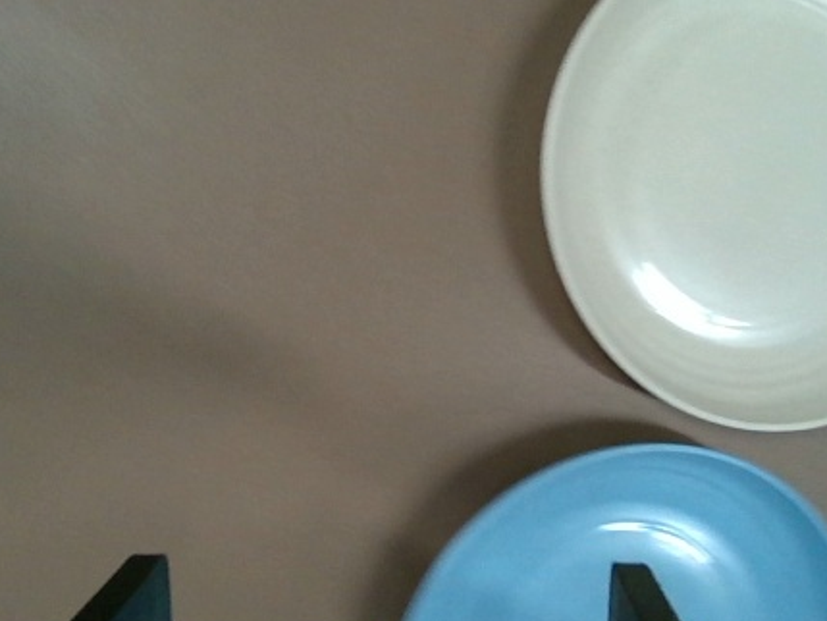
Q1. Along the gripper's pointing direction, would the cream plate at (777, 168) lie beyond a 40cm advance?
A1. Nope.

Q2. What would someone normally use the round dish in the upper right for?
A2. It is normally used for serving or eating food.

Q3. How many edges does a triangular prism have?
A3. Nine edges

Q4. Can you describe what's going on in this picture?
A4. A camera looks down at a plain brown surface with a cream plate at the upper right and a blue dish at the lower right, both cut off by the frame. Two dark gripper fingertips poke in from the bottom edge, one of them over the blue dish. The left side of the surface is empty apart from soft shadows.

Q5. Given the wrist camera frame, should the end effector be moved up or down to point directly at the cream plate at (777, 168)? Answer in a sentence.
A5. It has to go up to point at the cream plate at (777, 168).

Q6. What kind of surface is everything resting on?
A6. A plain, brownish surface

